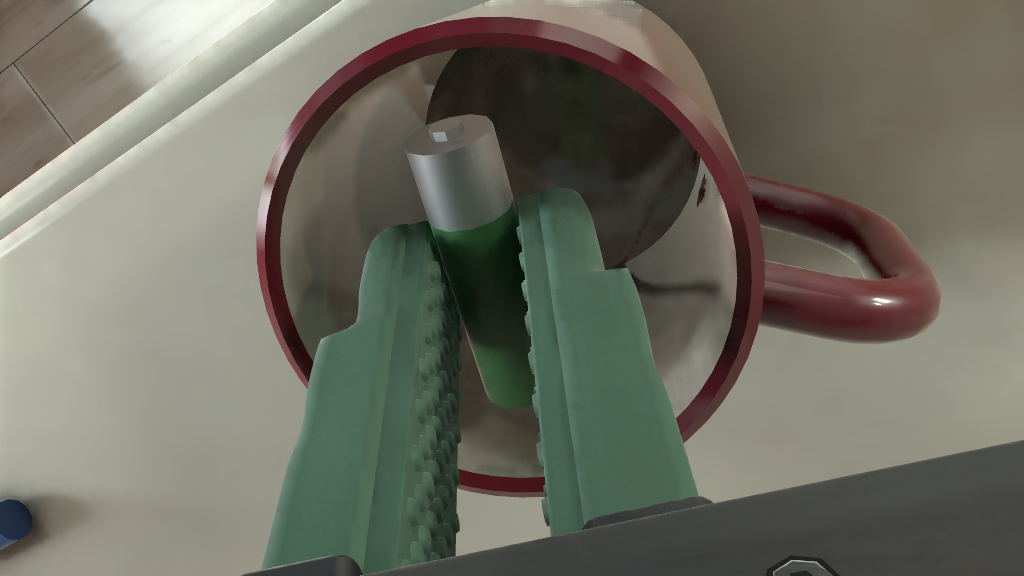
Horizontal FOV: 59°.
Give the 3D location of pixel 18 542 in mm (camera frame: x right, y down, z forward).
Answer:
(-168, 87, 311)

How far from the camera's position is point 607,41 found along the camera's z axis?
12.6 cm

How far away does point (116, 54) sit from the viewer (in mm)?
1210

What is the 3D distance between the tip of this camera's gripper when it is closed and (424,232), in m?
0.014

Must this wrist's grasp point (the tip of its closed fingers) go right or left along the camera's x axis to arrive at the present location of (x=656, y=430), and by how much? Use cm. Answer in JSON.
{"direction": "right", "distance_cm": 1.9}

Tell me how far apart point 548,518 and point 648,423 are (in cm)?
1.4

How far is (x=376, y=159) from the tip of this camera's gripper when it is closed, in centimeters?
4.9

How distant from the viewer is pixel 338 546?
88mm

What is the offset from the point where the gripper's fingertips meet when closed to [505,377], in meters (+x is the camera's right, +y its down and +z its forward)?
(0.003, 0.020, 0.002)

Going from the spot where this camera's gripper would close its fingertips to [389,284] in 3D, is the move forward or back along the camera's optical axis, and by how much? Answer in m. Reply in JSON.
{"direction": "back", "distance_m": 0.021}

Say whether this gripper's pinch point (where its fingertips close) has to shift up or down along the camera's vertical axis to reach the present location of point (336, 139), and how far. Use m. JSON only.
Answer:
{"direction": "up", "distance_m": 0.020}

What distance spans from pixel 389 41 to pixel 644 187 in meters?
0.107

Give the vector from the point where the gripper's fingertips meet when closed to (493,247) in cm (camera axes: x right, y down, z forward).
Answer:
(0.1, -0.1, -1.1)

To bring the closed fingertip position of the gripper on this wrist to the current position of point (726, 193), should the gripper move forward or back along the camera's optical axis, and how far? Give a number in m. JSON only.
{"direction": "back", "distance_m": 0.022}

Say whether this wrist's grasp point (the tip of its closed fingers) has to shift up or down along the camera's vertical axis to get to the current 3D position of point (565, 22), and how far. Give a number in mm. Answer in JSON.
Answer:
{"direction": "up", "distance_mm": 33}

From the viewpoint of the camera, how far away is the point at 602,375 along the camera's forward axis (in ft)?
0.331

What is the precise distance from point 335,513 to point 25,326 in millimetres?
225

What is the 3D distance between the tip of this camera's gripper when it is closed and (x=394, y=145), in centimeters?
6.0

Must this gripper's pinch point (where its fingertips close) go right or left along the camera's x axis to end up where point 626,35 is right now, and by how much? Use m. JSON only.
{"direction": "right", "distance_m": 0.022}

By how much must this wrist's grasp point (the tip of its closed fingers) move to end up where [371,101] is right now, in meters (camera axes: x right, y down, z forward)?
(-0.021, -0.028, 0.008)
